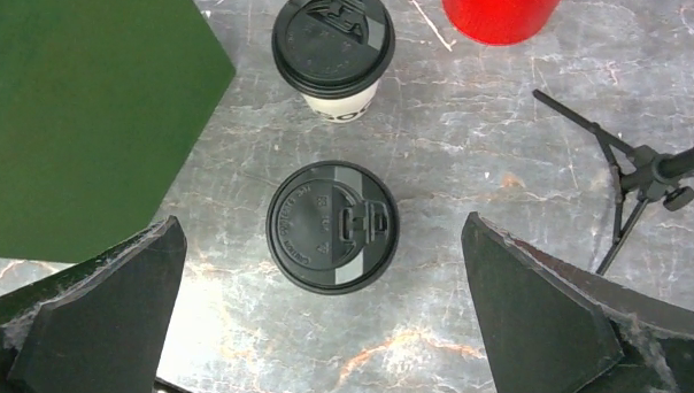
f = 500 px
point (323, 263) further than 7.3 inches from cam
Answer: yes
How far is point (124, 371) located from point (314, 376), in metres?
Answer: ~0.337 metres
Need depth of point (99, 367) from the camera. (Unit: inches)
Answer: ~3.7 inches
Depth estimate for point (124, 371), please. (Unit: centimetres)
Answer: ~10.6 centimetres
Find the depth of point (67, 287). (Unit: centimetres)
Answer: ~9.0 centimetres
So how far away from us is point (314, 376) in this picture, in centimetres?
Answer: ~42.3 centimetres
